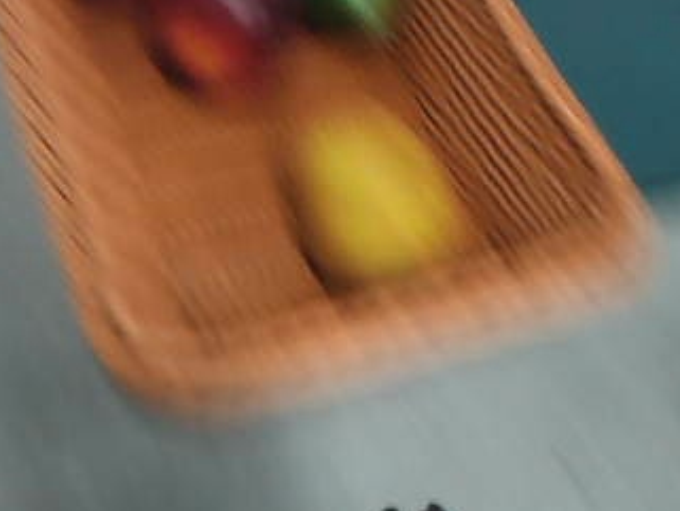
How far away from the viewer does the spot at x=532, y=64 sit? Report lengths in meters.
Approximately 0.372 meters
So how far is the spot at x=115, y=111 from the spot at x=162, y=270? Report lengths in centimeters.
Approximately 8.2 centimeters
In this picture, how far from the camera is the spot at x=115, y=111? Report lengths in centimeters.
Approximately 40.5 centimeters
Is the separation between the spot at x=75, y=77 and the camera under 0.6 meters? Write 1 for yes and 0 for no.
1
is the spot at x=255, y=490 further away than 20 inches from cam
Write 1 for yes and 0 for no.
0
